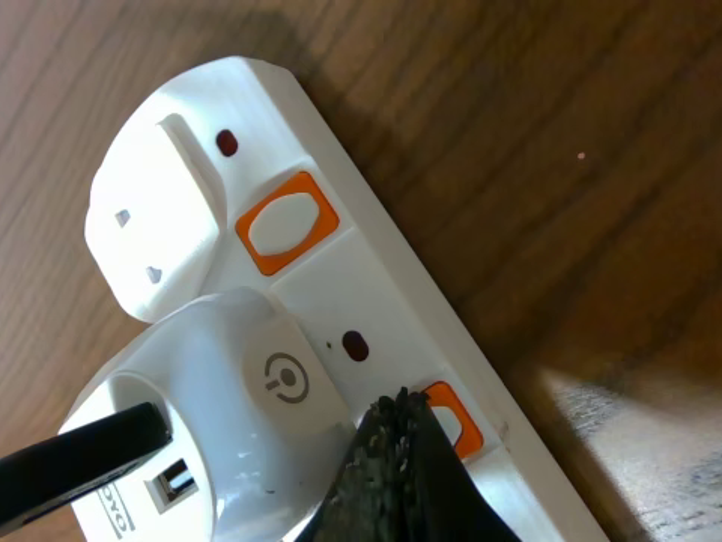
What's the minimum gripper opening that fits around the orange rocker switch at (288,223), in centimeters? about 1.5cm
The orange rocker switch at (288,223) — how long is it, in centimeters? about 2.2cm
